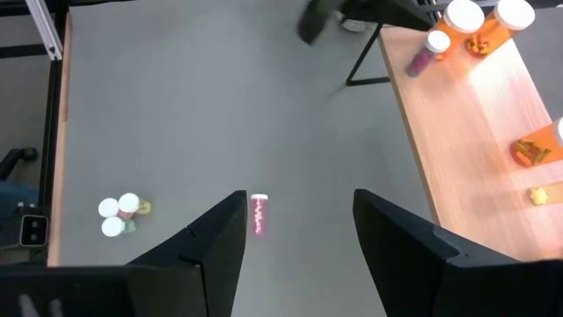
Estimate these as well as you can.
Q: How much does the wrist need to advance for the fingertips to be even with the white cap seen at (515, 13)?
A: Looks like 0.283 m.
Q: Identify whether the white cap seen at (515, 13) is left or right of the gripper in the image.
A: Pretty sure it's right.
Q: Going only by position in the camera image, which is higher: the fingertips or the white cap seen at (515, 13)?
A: In the camera image, the white cap seen at (515, 13) appears higher than the fingertips.
